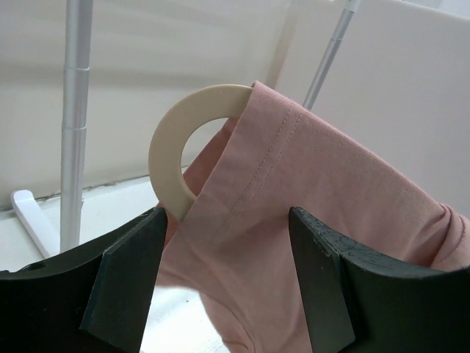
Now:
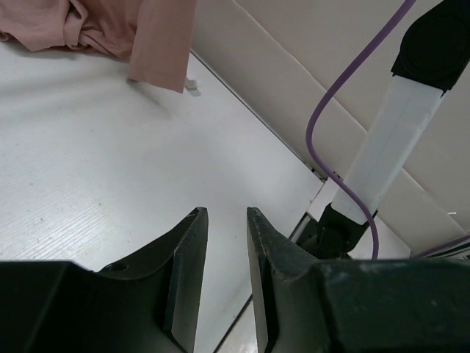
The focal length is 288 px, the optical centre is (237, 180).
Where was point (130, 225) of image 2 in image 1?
out of view
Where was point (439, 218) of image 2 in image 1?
out of view
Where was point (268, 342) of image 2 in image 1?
on the gripper
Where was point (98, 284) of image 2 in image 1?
on the gripper
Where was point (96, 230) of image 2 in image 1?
out of view
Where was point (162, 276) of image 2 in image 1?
on the gripper
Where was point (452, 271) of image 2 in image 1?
on the gripper
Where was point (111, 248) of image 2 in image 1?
out of view
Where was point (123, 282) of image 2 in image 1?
on the gripper
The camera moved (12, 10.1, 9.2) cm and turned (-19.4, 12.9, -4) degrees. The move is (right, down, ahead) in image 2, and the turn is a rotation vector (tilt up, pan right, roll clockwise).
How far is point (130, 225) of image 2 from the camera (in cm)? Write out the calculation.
In image 1: out of view, so can't triangulate
Estimated depth ~ 39.1 cm
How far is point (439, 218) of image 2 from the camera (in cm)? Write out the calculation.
In image 1: out of view, so can't triangulate
Estimated depth ~ 64.8 cm
